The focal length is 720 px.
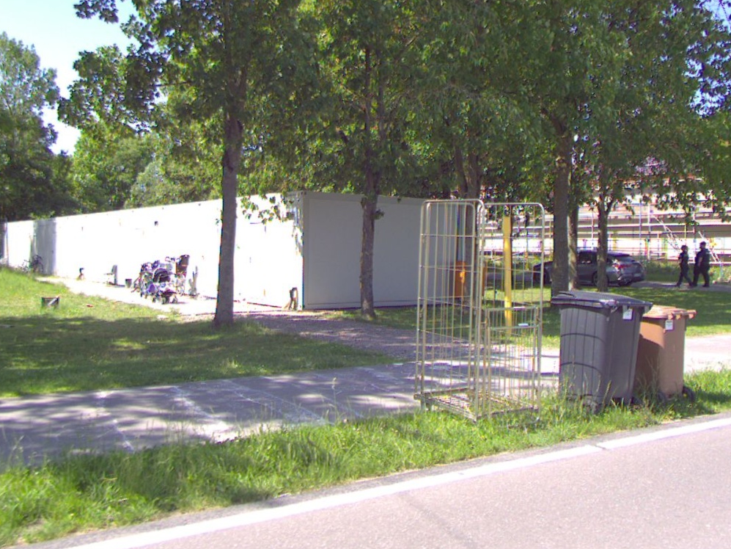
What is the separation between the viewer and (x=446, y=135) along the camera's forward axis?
17.7 metres

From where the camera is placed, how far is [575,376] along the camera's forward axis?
6322 millimetres

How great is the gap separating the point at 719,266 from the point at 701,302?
16857 mm

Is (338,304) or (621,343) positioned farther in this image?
(338,304)

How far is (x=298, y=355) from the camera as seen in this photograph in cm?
937

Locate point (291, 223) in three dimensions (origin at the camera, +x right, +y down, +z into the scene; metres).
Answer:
(-1.93, -1.26, 18.36)

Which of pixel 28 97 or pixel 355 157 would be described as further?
pixel 28 97

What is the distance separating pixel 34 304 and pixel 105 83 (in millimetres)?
6646

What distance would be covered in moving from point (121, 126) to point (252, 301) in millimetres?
5564

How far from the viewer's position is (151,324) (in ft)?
45.4

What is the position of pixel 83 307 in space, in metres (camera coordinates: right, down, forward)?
(-7.23, 0.82, 17.94)

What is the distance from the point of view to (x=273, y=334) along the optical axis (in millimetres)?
11456

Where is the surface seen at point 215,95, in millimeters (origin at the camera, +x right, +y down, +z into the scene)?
(-2359, -2695, 11056)

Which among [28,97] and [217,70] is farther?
[28,97]

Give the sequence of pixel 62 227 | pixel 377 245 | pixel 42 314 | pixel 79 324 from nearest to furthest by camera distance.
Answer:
1. pixel 79 324
2. pixel 42 314
3. pixel 377 245
4. pixel 62 227

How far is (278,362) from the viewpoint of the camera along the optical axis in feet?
28.3

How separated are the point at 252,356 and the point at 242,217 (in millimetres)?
11777

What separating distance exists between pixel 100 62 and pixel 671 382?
11.3m

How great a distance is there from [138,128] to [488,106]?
6.52 m

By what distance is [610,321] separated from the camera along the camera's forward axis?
6511 mm

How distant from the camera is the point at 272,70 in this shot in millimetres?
11016

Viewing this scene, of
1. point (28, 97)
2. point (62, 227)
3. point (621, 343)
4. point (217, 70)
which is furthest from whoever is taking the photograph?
point (28, 97)

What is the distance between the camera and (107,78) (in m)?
14.0
